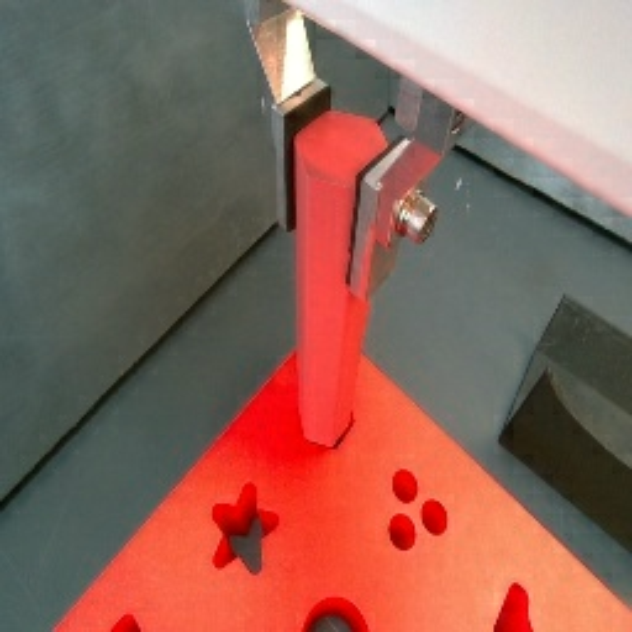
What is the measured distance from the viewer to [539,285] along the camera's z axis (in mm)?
362

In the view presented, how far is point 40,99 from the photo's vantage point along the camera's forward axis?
0.900ft

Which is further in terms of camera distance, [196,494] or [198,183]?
[198,183]

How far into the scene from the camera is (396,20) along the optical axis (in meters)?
0.073

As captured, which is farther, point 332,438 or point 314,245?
point 332,438

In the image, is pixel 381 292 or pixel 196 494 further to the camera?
pixel 381 292

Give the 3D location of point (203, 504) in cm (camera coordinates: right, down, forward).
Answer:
(-6.0, 8.0, 22.0)

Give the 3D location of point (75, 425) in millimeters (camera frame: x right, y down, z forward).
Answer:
(-180, 62, 296)

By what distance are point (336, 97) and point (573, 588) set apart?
1.271 feet

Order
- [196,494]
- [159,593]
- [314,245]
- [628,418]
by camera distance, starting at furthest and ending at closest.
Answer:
[628,418] > [196,494] > [159,593] > [314,245]

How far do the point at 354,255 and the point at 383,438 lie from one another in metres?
0.137

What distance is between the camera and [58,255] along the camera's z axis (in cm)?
27.9

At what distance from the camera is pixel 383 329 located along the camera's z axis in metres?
0.339

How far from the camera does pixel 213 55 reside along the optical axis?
0.352 m

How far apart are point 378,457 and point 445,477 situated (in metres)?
0.039

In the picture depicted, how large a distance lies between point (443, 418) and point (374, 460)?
9.4cm

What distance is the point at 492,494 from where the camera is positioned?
0.729 feet

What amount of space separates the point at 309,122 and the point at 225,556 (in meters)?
0.182

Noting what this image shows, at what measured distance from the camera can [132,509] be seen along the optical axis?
0.267 m

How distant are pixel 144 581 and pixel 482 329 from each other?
0.292 metres

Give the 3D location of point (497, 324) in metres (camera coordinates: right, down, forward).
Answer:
(0.167, 0.004, 0.341)

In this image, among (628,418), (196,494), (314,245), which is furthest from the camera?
(628,418)

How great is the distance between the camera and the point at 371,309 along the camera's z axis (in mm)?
349
